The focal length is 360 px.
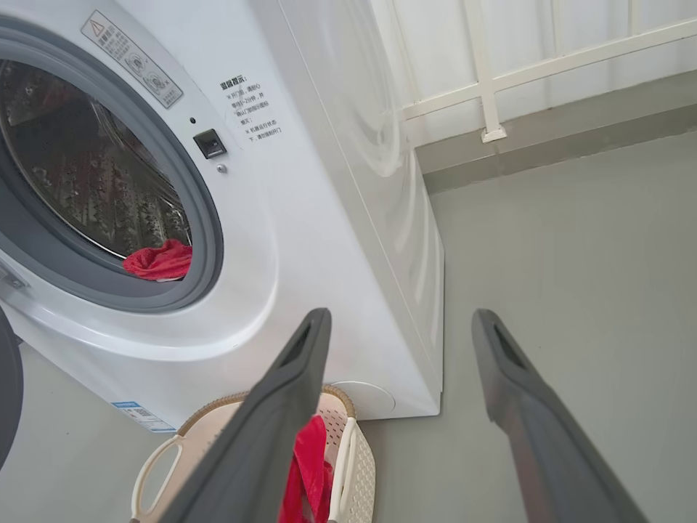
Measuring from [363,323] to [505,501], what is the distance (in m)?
0.266

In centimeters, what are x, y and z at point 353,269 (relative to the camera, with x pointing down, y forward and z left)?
(0.8, 34.7, -0.6)

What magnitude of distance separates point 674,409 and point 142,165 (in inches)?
34.93

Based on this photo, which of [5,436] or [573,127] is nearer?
[5,436]

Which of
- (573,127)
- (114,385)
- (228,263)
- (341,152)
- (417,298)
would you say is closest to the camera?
(341,152)

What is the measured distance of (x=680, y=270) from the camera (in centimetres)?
50.2

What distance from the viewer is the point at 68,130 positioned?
578 mm

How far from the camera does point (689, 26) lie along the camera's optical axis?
0.690m

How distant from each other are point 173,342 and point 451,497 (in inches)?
16.43

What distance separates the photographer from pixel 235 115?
10.87 inches

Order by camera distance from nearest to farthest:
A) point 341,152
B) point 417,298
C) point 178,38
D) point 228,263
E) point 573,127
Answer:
1. point 178,38
2. point 341,152
3. point 228,263
4. point 417,298
5. point 573,127

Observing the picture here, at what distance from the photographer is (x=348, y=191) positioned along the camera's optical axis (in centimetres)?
32.3

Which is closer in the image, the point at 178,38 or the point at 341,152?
the point at 178,38

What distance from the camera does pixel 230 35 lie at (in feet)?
0.796

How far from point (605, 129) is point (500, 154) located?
249mm

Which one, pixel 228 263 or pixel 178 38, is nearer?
pixel 178 38

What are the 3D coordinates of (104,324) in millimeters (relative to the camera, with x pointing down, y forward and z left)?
(88, 525, 335)

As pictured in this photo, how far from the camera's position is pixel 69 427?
0.891 meters

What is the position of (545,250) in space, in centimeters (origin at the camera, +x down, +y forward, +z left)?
(-2.1, 66.7, -39.1)

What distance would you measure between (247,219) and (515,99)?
0.957m

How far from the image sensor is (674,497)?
12.54 inches

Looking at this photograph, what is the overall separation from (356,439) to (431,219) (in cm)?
42.7

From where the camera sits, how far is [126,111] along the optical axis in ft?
1.018
